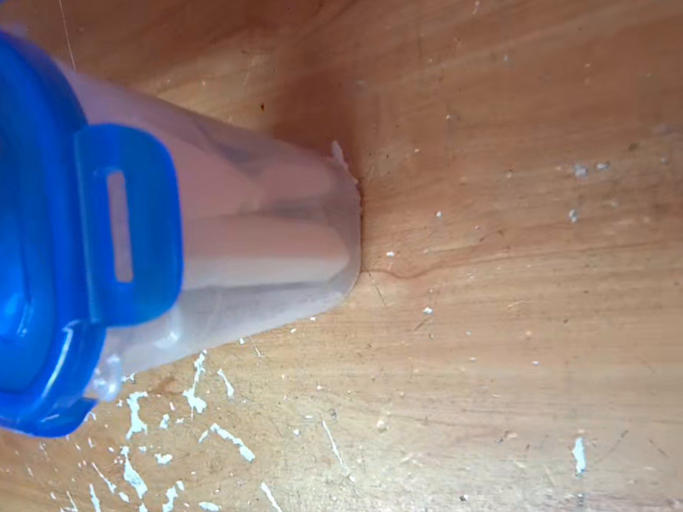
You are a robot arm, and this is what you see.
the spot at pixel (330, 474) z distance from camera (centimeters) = 23.8
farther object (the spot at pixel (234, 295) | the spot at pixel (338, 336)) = spot at pixel (338, 336)
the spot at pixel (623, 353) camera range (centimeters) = 18.3
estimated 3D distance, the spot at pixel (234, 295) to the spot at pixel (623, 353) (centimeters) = 13.5
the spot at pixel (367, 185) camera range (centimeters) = 22.7
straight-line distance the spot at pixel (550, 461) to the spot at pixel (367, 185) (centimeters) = 12.6
